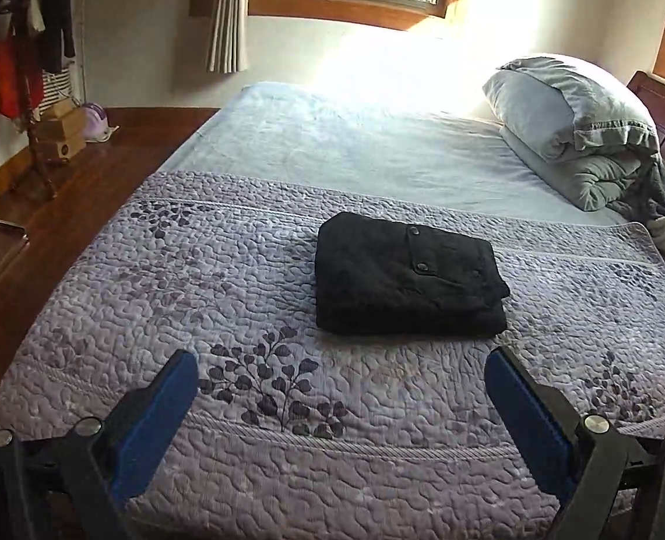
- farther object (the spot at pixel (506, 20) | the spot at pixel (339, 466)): spot at pixel (506, 20)
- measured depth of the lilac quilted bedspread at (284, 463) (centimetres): 38
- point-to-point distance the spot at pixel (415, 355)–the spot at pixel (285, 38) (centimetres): 205
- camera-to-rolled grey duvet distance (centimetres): 94
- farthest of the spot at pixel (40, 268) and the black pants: spot at pixel (40, 268)
